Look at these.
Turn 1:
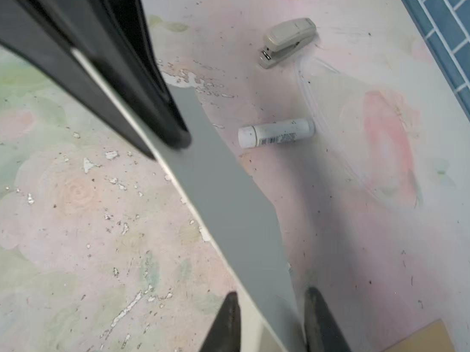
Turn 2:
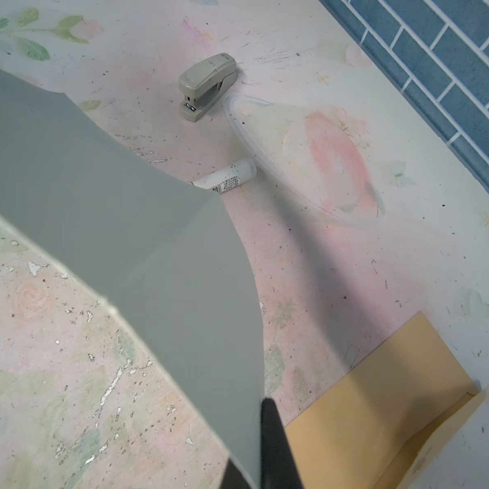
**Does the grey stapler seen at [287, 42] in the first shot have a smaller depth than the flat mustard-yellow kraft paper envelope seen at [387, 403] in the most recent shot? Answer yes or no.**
no

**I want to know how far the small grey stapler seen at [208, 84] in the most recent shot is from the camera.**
0.363 meters

